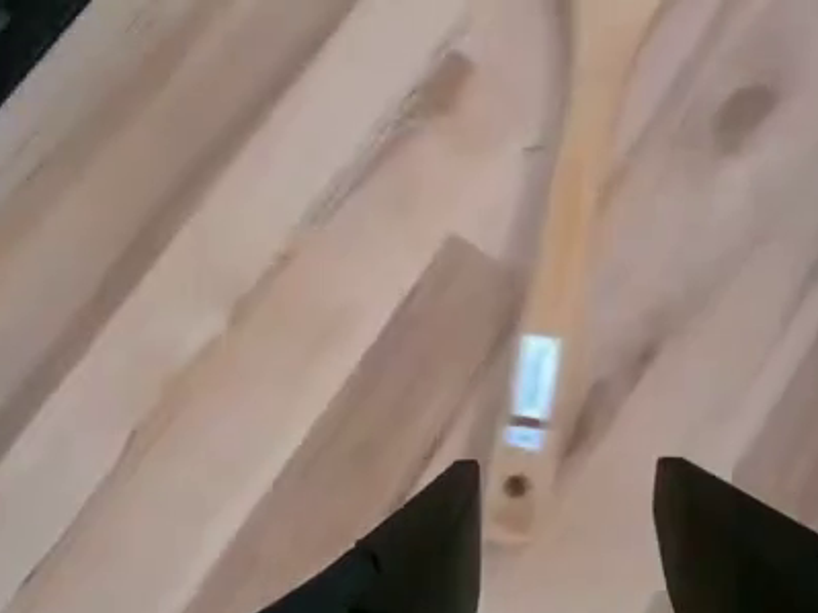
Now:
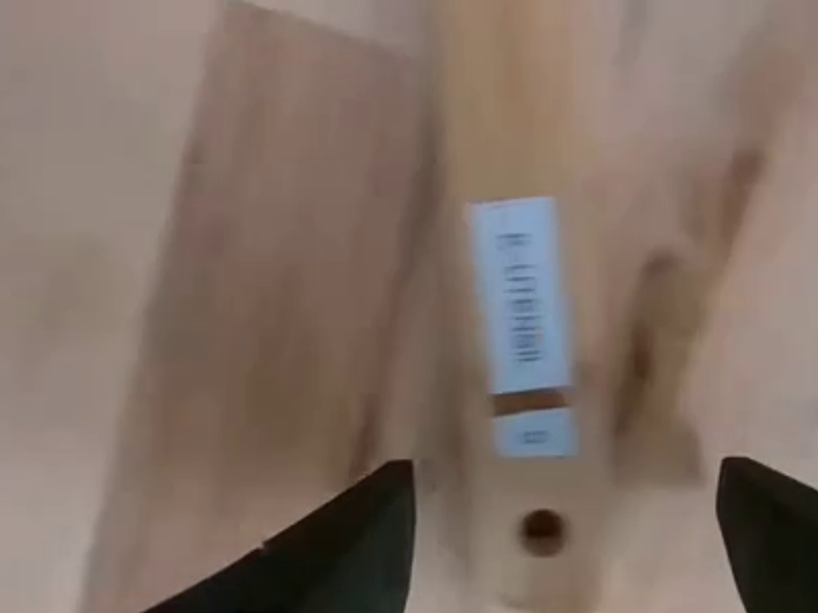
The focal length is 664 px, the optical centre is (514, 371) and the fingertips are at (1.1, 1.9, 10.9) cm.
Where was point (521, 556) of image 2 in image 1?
[504, 497]
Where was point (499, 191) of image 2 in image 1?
[540, 331]
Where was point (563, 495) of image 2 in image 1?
[531, 469]
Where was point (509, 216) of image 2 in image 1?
[540, 343]
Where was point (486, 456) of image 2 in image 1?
[500, 443]
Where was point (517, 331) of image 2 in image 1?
[530, 390]
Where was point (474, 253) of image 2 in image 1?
[522, 353]
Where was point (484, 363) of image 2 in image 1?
[512, 401]
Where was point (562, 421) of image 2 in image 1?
[538, 434]
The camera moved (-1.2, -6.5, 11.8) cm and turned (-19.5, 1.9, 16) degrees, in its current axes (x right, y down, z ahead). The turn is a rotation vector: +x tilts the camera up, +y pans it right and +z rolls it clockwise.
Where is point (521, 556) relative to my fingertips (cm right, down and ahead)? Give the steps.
In image 1: (504, 497)
Lens distortion: small
With the camera's turn undone = (504, 497) rotated by (19.5, -1.9, -16) degrees = (486, 273)
Parallax in y = 273 - 556 = -283 px
Pixels from centre = 273 - 371 = -98 px
Depth = (focal length · move down - pixels from centre · move ahead) / parallax = (664 · (-6.5) - (-98) · 11.8) / (-283) = (-4316 - (-1156.4)) / (-283) = -3159.6 / (-283) = 11.2 cm
Right of the camera = (x - centre x) · depth / focal length = (521 - 514) · 11.2 / 664 = 0.1 cm
Down from the camera = (y - centre y) · depth / focal length = (556 - 371) · 11.2 / 664 = 3.1 cm
From the fingertips = (right, down, depth) - fingertips = (0.1, 3.1, 11.2) - (1.1, 1.9, 10.9) = (-1.0, 1.2, 0.3) cm
Is that point where the fingertips would close? maybe
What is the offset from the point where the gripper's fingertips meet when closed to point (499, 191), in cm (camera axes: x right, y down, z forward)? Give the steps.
In image 1: (540, 331)
Lens distortion: small
With the camera's turn undone = (540, 331) rotated by (19.5, -1.9, -16) degrees = (473, 90)
Parallax in y = 90 - 191 = -101 px
Pixels from centre = 90 - 371 = -281 px
Depth = (focal length · move down - pixels from centre · move ahead) / parallax = (664 · (-6.5) - (-281) · 11.8) / (-101) = (-4316 - (-3315.8)) / (-101) = -1000.2 / (-101) = 9.9 cm
Right of the camera = (x - centre x) · depth / focal length = (499 - 514) · 9.9 / 664 = -0.2 cm
Down from the camera = (y - centre y) · depth / focal length = (191 - 371) · 9.9 / 664 = -2.7 cm
From the fingertips = (right, down, depth) - fingertips = (-0.2, -2.7, 9.9) - (1.1, 1.9, 10.9) = (-1.3, -4.6, -1.0) cm
Is that point where the fingertips would close? no
